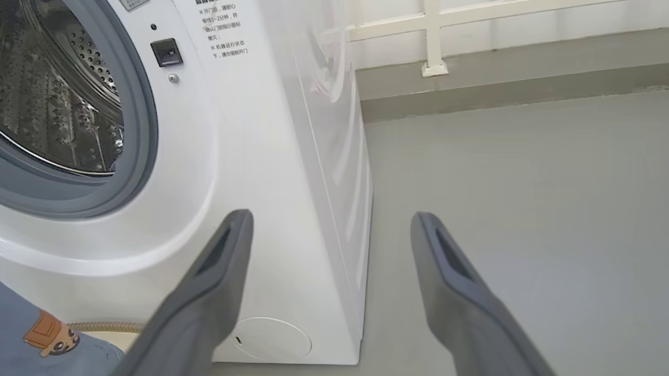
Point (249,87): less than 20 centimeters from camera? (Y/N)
N.

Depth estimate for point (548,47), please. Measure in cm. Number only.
106

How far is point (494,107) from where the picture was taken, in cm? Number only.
99

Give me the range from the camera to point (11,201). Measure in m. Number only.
0.46

